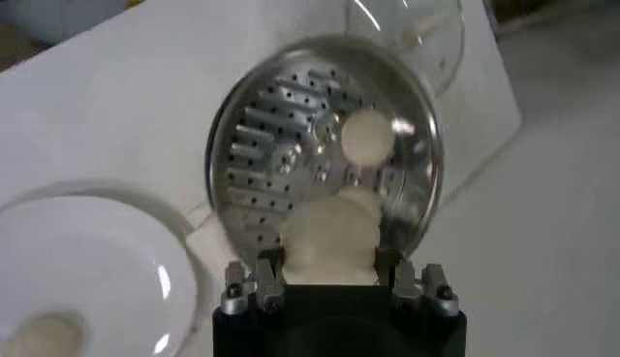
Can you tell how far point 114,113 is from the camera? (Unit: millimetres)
roughly 449 mm
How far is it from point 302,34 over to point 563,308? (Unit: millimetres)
roughly 557 mm
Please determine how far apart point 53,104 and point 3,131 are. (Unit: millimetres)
roughly 65 mm
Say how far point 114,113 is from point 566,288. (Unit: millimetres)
roughly 672 mm
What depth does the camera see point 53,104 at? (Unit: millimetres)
roughly 421 mm
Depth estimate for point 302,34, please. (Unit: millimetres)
roughly 544 mm
